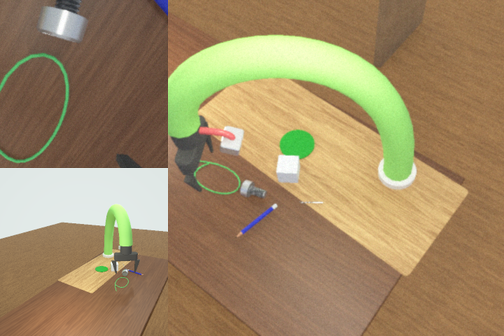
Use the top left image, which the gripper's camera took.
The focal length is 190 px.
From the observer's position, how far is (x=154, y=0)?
182 millimetres

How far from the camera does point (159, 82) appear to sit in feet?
0.669

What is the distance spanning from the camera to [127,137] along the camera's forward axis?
21.3 centimetres

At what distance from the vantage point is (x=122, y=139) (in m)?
0.212

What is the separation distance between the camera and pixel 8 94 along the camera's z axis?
17.2 centimetres

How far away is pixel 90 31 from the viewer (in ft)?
0.577

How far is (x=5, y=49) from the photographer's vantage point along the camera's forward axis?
162 millimetres
